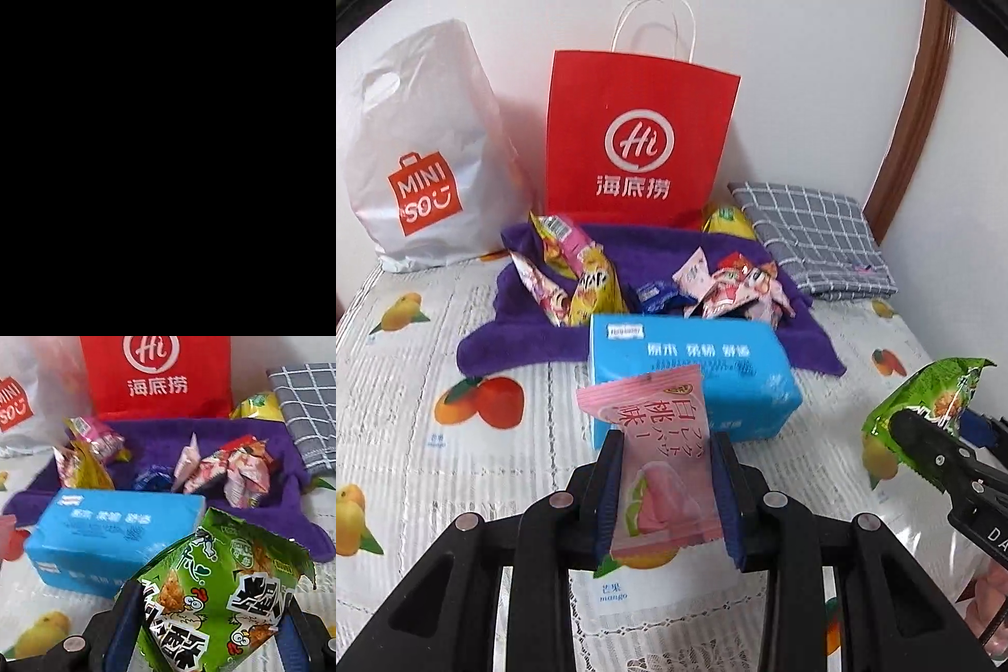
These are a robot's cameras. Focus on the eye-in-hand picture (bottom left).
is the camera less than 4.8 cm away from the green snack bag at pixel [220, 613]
no
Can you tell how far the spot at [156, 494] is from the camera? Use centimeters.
Approximately 27.4 cm.
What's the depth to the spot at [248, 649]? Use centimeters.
That's 8.7 cm.
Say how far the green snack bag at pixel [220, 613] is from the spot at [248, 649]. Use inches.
~0.6 in
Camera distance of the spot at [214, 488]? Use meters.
It's roughly 0.326 m from the lens.
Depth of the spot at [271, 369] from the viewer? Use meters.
Close to 0.453 m.
